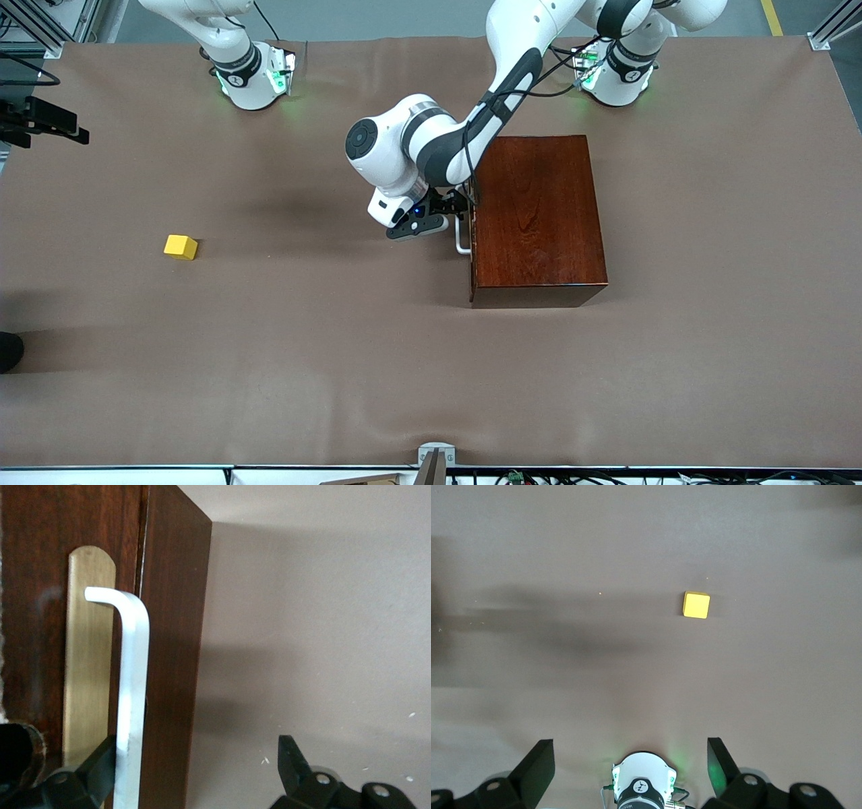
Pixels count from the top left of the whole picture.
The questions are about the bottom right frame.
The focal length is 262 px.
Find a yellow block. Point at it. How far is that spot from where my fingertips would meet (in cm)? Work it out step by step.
Where the fingertips would meet: pixel (630, 743), depth ≈ 16.4 cm
Yellow block: pixel (695, 605), depth ≈ 56.0 cm
Ahead = object depth - fingertip depth = 56.0 - 16.4 = 39.6 cm
Right of the fingertips ≈ 11.3 cm
Down from the fingertips ≈ -15.1 cm
Distance = √(ahead² + right² + down²) = √(39.6² + 11.3² + (-15.1)²) = 43.9 cm
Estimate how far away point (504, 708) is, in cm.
74.1
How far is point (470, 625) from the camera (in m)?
0.66
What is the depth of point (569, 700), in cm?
71.6
